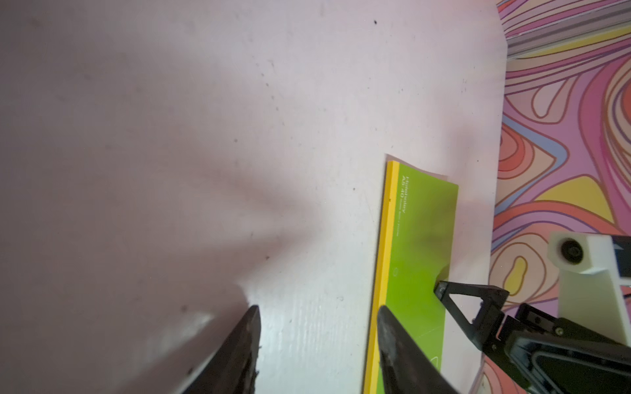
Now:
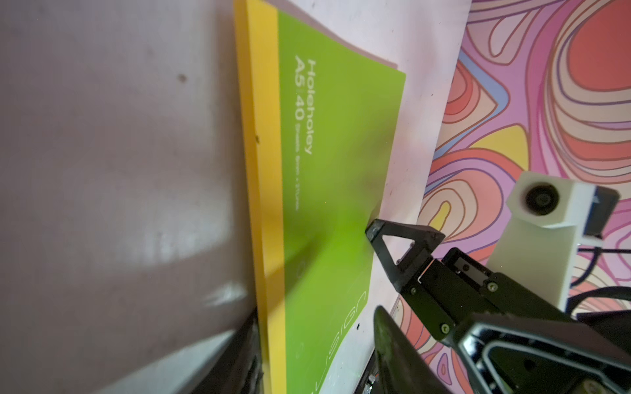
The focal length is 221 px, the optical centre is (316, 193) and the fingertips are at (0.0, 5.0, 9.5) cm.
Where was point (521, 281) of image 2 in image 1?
[583, 323]
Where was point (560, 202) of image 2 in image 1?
[584, 252]
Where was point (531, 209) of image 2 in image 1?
[568, 260]
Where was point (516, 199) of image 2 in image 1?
[554, 253]
